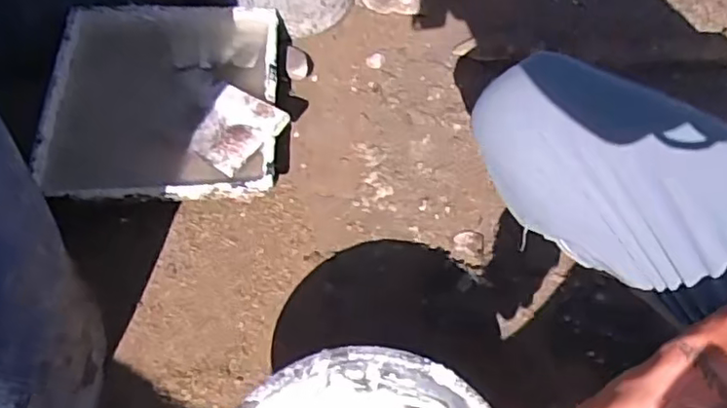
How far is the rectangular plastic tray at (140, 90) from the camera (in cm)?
87.0
